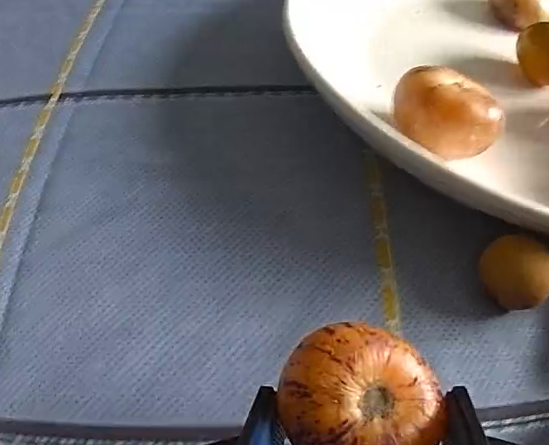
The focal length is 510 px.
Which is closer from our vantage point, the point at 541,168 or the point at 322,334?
the point at 322,334

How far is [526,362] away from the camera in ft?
0.54

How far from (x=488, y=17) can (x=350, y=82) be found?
144 millimetres

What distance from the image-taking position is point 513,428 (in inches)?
5.86

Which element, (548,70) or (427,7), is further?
(427,7)

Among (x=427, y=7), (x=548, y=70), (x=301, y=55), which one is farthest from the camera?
(x=427, y=7)

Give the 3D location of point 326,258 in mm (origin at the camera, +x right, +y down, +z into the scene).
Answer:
(19, 13, 189)

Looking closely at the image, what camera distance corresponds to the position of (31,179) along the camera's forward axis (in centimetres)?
20.9

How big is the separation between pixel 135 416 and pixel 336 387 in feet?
0.27

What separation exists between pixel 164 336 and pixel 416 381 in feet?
0.31

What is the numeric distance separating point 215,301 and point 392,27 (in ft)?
0.63

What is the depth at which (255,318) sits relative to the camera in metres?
0.17

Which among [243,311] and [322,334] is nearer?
[322,334]

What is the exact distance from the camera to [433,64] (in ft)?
0.84

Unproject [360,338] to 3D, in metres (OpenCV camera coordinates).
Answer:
(0.018, 0.025, 0.107)

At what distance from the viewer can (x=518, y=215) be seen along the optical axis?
16.0 centimetres

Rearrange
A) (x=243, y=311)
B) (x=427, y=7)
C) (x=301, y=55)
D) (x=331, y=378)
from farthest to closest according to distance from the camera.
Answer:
1. (x=427, y=7)
2. (x=301, y=55)
3. (x=243, y=311)
4. (x=331, y=378)

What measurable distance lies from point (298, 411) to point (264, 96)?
6.93 inches

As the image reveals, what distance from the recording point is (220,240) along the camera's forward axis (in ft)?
0.63

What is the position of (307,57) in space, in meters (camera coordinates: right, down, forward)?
(0.012, -0.067, 0.199)

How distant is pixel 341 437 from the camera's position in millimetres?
95

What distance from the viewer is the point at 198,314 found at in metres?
0.17

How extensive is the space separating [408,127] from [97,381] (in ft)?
0.48
